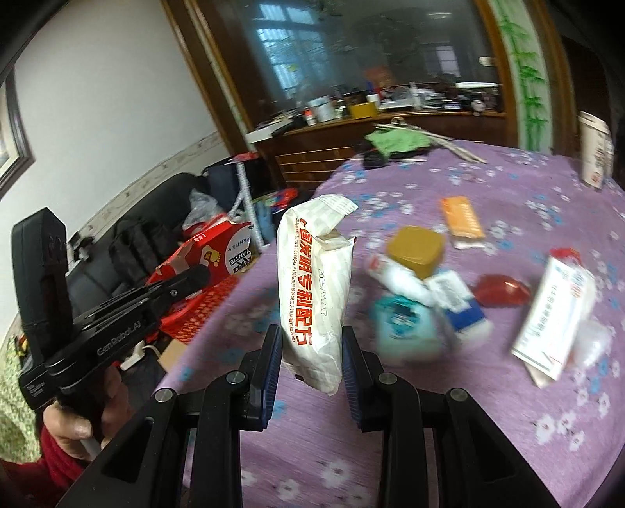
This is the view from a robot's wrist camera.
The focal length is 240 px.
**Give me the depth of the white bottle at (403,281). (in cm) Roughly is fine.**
22 cm

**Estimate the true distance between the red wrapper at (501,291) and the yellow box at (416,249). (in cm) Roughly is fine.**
11 cm

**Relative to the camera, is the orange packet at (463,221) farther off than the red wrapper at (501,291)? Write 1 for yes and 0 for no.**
1

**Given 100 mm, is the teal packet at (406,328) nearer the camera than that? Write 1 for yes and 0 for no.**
0

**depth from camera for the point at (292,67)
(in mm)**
880 mm

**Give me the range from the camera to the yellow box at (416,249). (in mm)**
256 mm

